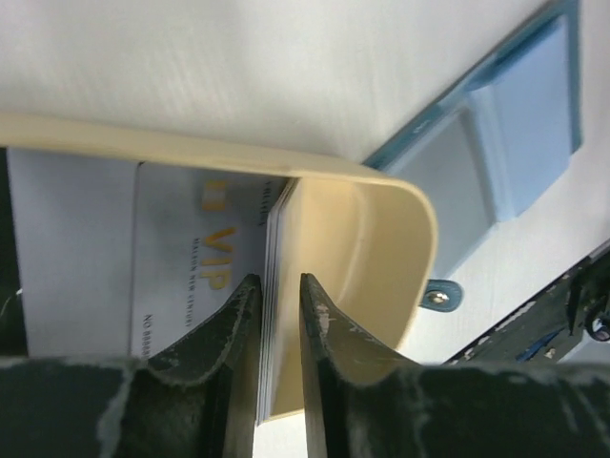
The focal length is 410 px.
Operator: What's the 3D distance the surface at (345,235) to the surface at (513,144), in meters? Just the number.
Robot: 0.116
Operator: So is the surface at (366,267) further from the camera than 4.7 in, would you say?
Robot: Yep.
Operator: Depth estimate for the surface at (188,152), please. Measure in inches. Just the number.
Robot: 4.6
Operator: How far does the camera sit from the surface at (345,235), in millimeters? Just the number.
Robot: 191
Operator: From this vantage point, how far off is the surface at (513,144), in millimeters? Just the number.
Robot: 232
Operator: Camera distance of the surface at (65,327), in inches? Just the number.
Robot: 5.3
